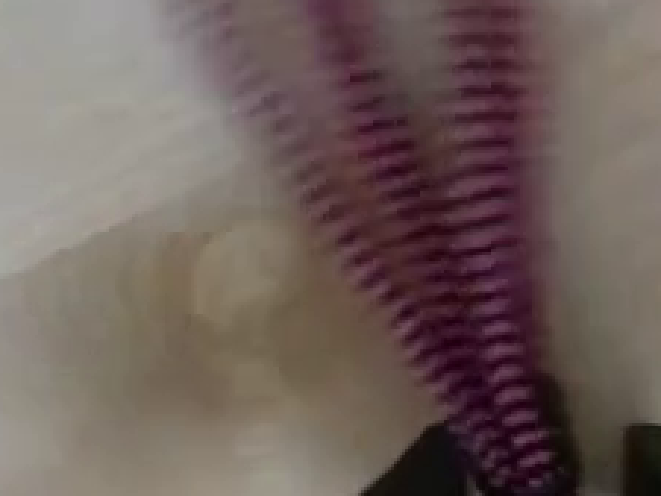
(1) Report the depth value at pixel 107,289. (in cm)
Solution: It's about 9.8 cm away.
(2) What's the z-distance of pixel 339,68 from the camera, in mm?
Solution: Pixel 339,68 sits about 88 mm away.
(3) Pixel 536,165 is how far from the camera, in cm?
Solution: The depth is 8.8 cm.
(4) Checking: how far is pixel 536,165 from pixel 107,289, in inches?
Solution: Looks like 1.7 in.
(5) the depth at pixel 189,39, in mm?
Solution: 90 mm from the camera.
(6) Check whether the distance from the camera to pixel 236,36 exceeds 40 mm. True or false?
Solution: true
